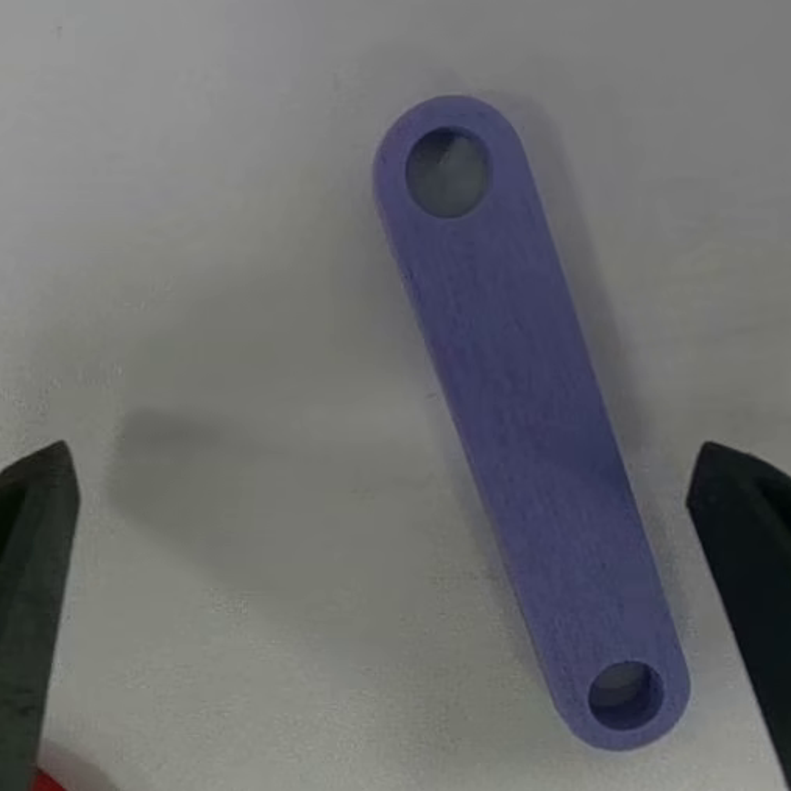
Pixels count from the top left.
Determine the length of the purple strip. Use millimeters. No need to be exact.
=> 87
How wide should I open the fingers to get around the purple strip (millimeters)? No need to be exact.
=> 18
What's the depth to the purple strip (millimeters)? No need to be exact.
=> 126
